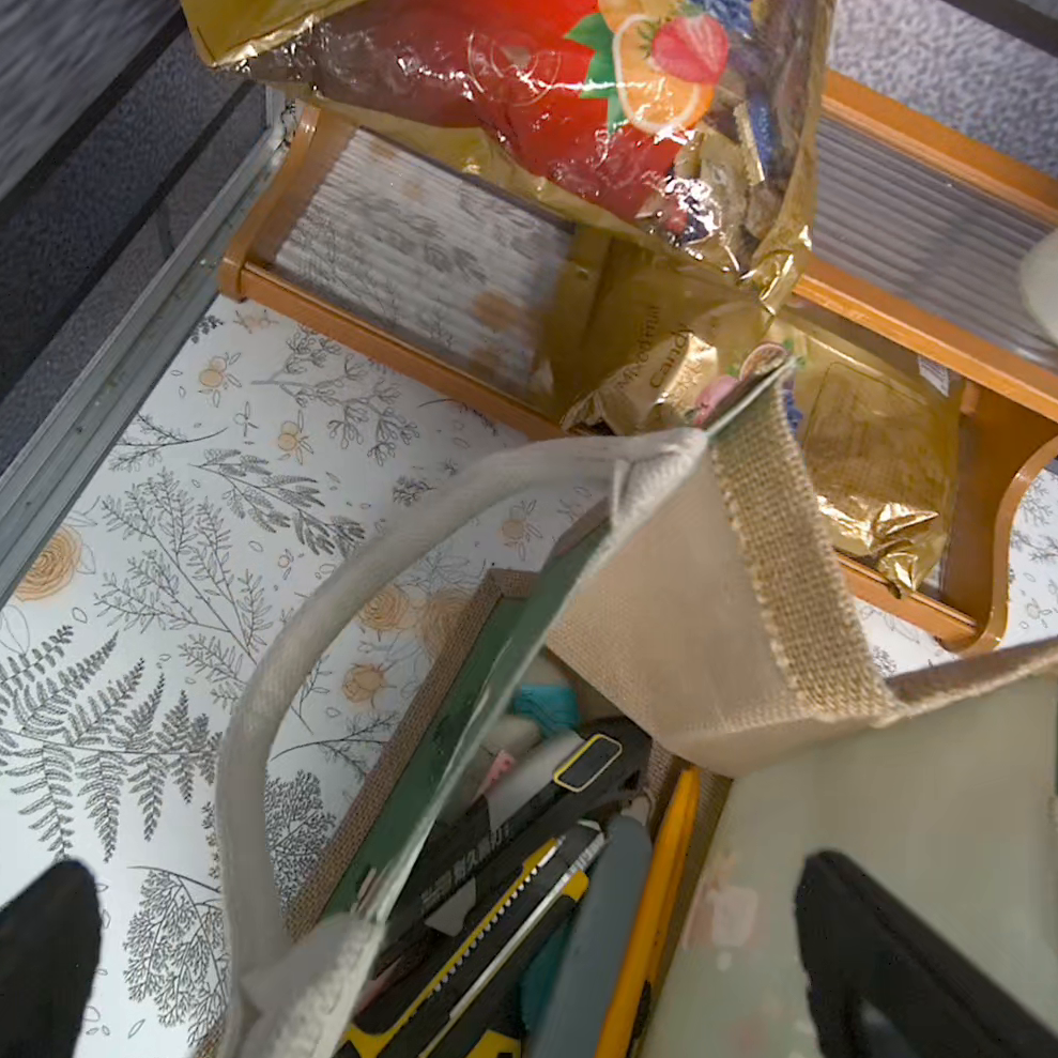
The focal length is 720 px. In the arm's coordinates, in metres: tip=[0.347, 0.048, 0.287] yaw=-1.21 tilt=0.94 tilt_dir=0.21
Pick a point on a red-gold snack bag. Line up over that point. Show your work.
Red-gold snack bag: at (531, 4)
Going straight down, the gripper lands at: (319, 868)
Error right in the picture ≈ 0.047 m
Error up in the picture ≈ 0.270 m
Picture right, in the arm's axes = (cos(yaw), sin(yaw)) = (cos(-1.21), sin(-1.21)) = (0.353, -0.936)
Picture up, in the arm's axes = (-sin(yaw), cos(yaw)) = (0.936, 0.353)
Move = error right × picture right + error up × picture up = 0.047 × (0.353, -0.936) + 0.270 × (0.936, 0.353) = (0.269, 0.051) m
Goal = tip + move = (0.347, 0.048) + (0.269, 0.051) = (0.616, 0.099) m
Length of the move = √(0.269² + 0.051²) = 0.274 m
Already lined up (within 0.02 m)? 0.274 ≥ 0.02, so no
